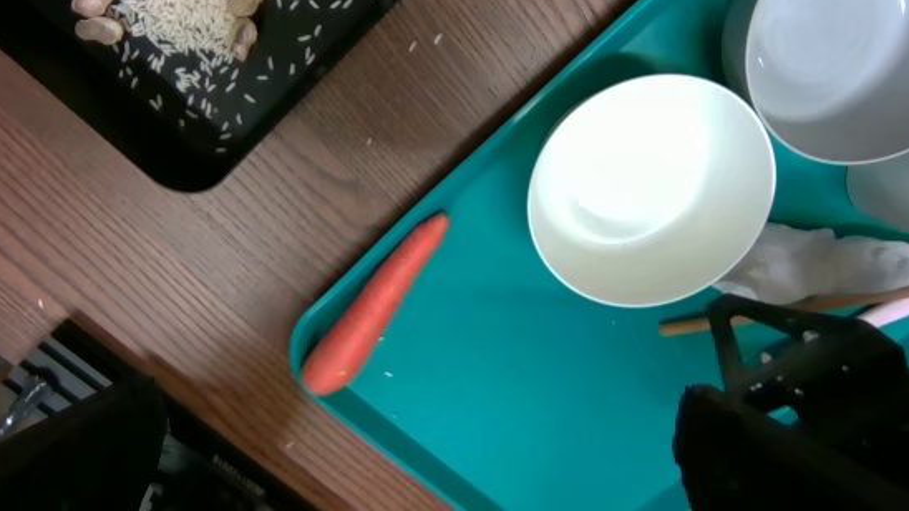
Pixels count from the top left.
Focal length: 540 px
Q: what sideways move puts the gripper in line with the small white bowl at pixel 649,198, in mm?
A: Right: 128 mm
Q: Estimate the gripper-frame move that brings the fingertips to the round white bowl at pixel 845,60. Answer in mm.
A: Right: 221 mm; up: 21 mm; forward: 216 mm
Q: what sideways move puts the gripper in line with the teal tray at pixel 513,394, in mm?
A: Right: 61 mm
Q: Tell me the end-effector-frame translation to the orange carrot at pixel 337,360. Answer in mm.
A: Left: 49 mm; down: 144 mm; forward: 175 mm
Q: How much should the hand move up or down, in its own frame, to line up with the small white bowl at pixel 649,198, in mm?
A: Down: 53 mm
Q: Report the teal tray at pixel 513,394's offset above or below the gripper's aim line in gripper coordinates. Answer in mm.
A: Down: 194 mm
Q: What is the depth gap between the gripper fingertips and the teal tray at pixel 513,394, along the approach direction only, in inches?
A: 7.8 in
